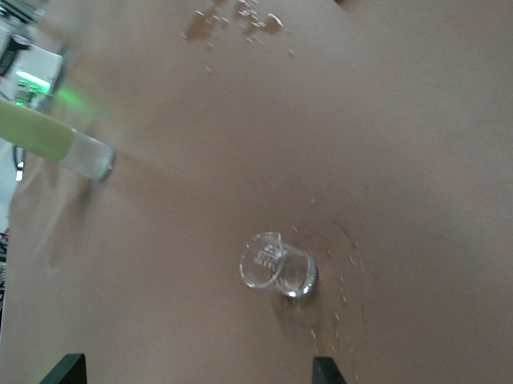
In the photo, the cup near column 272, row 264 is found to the right of the gripper.
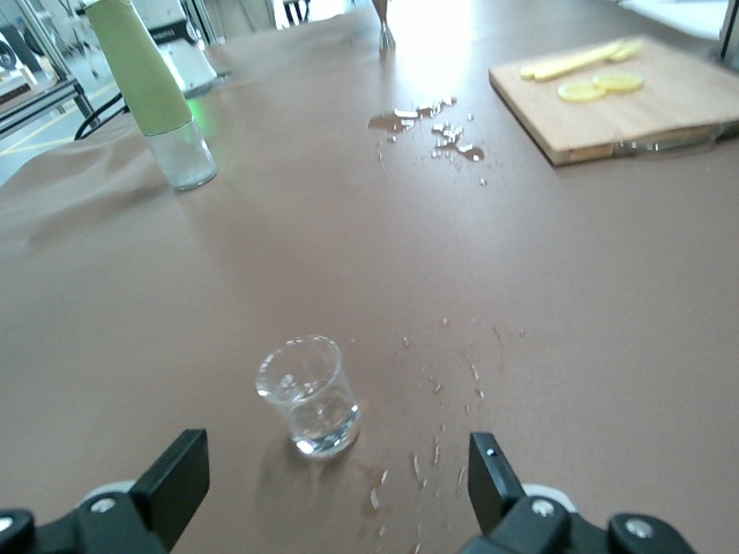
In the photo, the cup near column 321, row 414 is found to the left of the gripper.
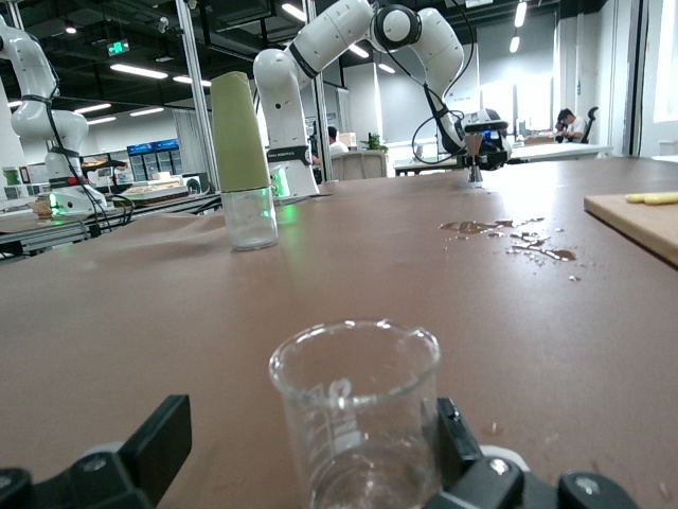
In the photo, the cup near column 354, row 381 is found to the right of the gripper.
